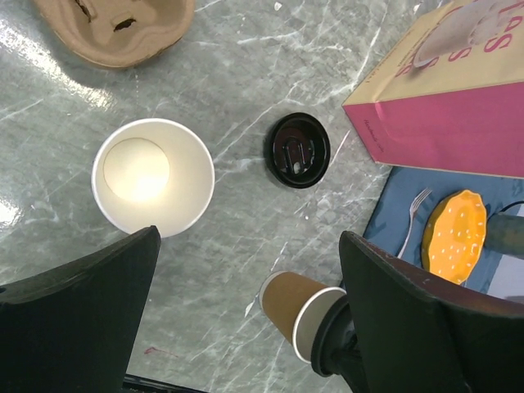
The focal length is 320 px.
you're the gripper. is the cup at (x=153, y=171) less than 40 centimetres from your fingertips?
Yes
you're the gripper. is the black lid at (x=297, y=143) less than 12 centimetres from your fingertips?
No
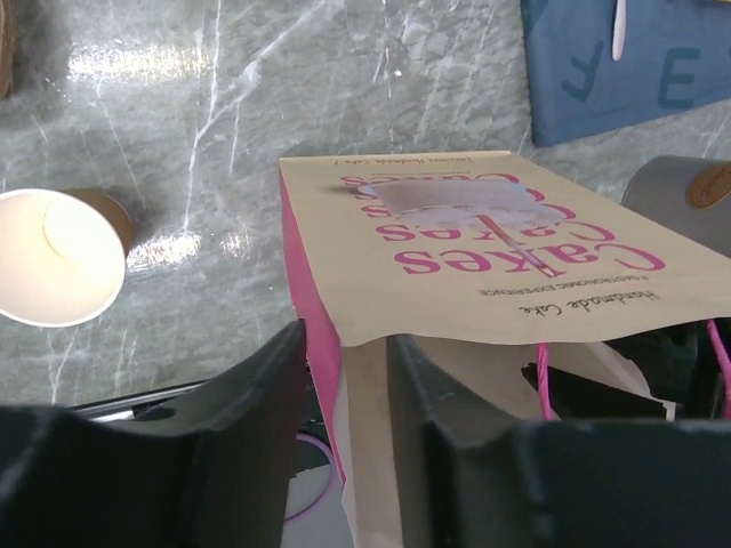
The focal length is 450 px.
you're the gripper. is the paper bag at (x=478, y=254) less than 20 centimetres from your fingertips?
Yes
